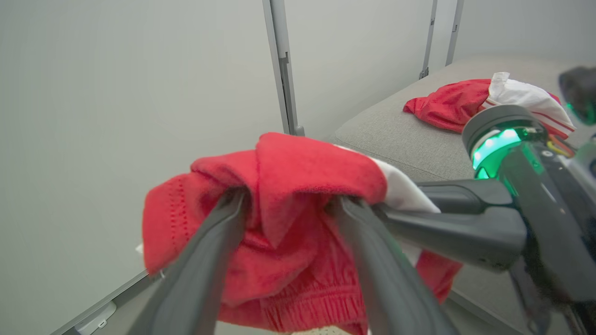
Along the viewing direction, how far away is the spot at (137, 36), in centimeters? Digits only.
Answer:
44.3
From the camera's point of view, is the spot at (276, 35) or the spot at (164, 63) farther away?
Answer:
spot at (276, 35)
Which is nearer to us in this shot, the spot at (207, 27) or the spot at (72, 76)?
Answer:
spot at (72, 76)
